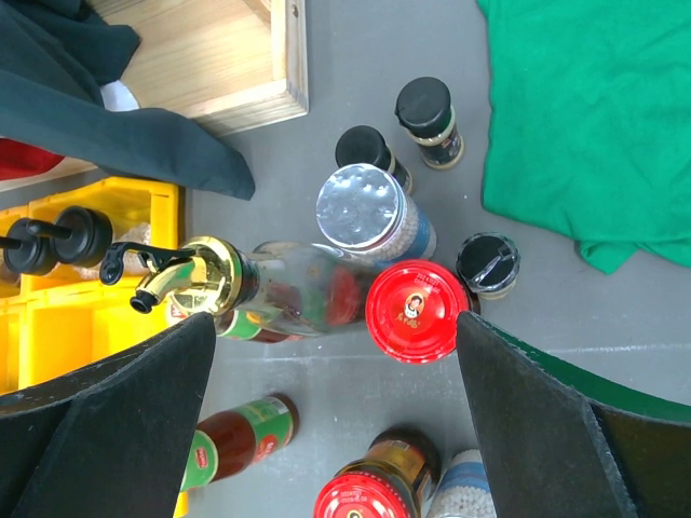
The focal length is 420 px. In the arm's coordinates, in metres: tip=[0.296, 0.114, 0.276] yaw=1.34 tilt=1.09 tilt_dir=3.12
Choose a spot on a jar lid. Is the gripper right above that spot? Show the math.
Jar lid: at (416, 299)
Going straight down, the gripper lands at: (413, 328)
Gap right in the picture: about 0.002 m
Gap up in the picture: about 0.018 m
Picture right, in the arm's axes = (cos(yaw), sin(yaw)) = (cos(1.34), sin(1.34)) = (0.229, 0.973)
Picture up, in the arm's axes = (-sin(yaw), cos(yaw)) = (-0.973, 0.229)
Move = gap right * picture right + gap up * picture up = 0.002 * (0.229, 0.973) + 0.018 * (-0.973, 0.229) = (-0.017, 0.006) m
Target = tip + move = (0.296, 0.114) + (-0.017, 0.006) = (0.279, 0.120) m
Length of the move = sqrt((-0.017)^2 + 0.006^2) = 0.018 m
Lined up (within 0.02 m)? 0.018 < 0.02, so yes
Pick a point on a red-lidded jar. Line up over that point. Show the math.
Red-lidded jar: at (387, 485)
Going straight down, the gripper lands at: (413, 328)
Gap right in the picture: about -0.022 m
Gap up in the picture: about -0.098 m
Picture right, in the arm's axes = (cos(yaw), sin(yaw)) = (cos(1.34), sin(1.34)) = (0.229, 0.973)
Picture up, in the arm's axes = (-sin(yaw), cos(yaw)) = (-0.973, 0.229)
Move = gap right * picture right + gap up * picture up = -0.022 * (0.229, 0.973) + (-0.098) * (-0.973, 0.229) = (0.090, -0.044) m
Target = tip + move = (0.296, 0.114) + (0.090, -0.044) = (0.386, 0.070) m
Length of the move = sqrt(0.090^2 + (-0.044)^2) = 0.100 m
Lined up already (within 0.02 m)? 0.100 >= 0.02, so no
